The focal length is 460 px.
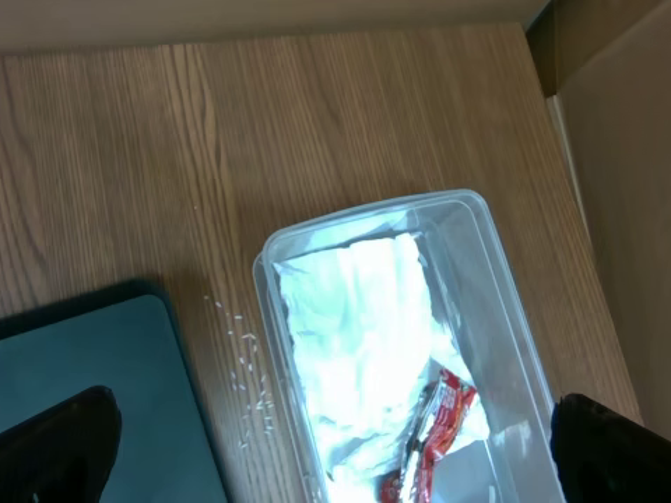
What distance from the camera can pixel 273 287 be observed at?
1.258 ft

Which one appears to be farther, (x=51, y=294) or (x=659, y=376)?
(x=659, y=376)

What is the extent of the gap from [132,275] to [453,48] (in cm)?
42.1

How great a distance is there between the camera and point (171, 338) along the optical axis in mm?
388

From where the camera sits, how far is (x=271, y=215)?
43.3cm

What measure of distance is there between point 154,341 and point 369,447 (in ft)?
0.665

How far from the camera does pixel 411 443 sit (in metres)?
0.368

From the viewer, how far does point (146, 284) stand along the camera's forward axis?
39.2 centimetres

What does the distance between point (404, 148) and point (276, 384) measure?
27.0 centimetres

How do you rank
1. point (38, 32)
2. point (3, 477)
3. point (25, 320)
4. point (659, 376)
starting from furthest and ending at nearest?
point (659, 376)
point (38, 32)
point (25, 320)
point (3, 477)

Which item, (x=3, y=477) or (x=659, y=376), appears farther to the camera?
(x=659, y=376)

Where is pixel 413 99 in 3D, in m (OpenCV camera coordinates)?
(0.084, -0.165, 0.492)

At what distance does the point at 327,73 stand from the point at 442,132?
0.138 metres

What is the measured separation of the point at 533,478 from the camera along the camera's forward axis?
0.375 metres

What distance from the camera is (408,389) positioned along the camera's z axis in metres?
0.389

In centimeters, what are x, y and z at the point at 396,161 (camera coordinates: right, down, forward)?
(6.3, -9.4, 47.3)

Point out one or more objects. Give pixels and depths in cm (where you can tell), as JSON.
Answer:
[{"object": "clear tub", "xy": [503, 308]}, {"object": "red wrapper", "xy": [441, 418], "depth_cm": 37.0}]

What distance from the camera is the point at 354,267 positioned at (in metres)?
0.409
